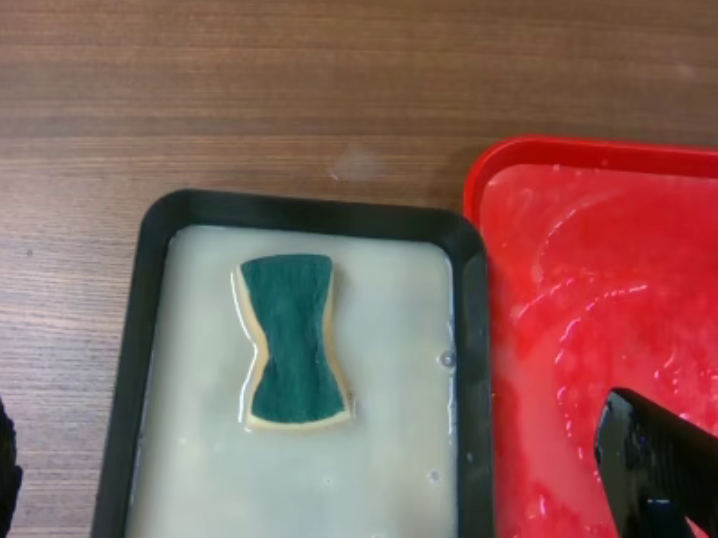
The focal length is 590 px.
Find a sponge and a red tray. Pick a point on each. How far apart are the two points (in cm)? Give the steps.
Sponge: pixel (294, 399), depth: about 29.7 cm
Red tray: pixel (668, 250), depth: about 36.0 cm
Difference across the image: about 24.1 cm
Depth difference = 36.0 - 29.7 = 6.3 cm
Total distance = sqrt(difference across the image^2 + depth difference^2) = sqrt(24.1^2 + 6.3^2) = 24.9 cm
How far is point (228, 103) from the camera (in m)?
0.388
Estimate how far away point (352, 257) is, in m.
0.350
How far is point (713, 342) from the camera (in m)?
0.342
